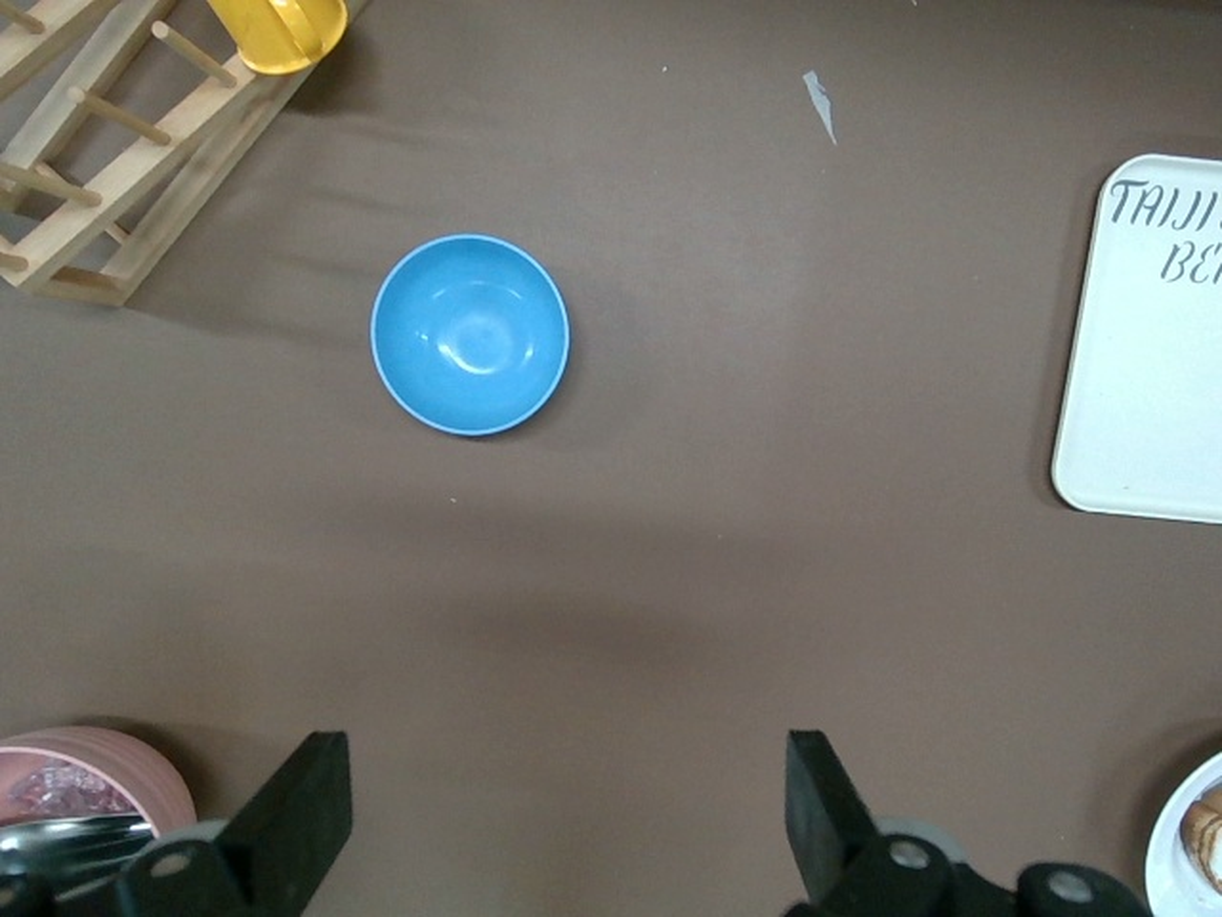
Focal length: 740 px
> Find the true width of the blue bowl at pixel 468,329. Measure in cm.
13.4 cm
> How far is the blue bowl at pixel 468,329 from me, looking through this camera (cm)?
53.9 cm
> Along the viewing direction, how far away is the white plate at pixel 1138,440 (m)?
0.567 m
